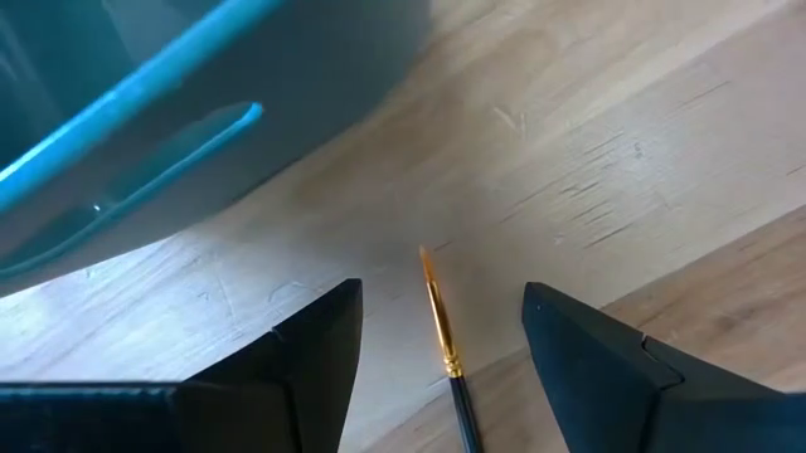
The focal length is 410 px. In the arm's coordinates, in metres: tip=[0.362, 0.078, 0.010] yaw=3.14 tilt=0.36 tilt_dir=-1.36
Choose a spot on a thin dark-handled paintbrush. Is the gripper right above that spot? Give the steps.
Thin dark-handled paintbrush: pixel (462, 403)
Spot straight below the gripper: (443, 299)
Error right in the picture: about 0.005 m
Error up in the picture: about -0.030 m
Picture right, in the arm's axes = (cos(yaw), sin(yaw)) = (cos(3.14), sin(3.14)) = (-1.000, 0.002)
Picture up, in the arm's axes = (-sin(yaw), cos(yaw)) = (-0.002, -1.000)
Move = error right * picture right + error up * picture up = 0.005 * (-1.000, 0.002) + (-0.030) * (-0.002, -1.000) = (-0.005, 0.030) m
Target = tip + move = (0.362, 0.078) + (-0.005, 0.030) = (0.357, 0.108) m
Length of the move = sqrt((-0.005)^2 + 0.030^2) = 0.030 m
Lined up (within 0.02 m)? 0.030 >= 0.02, so no
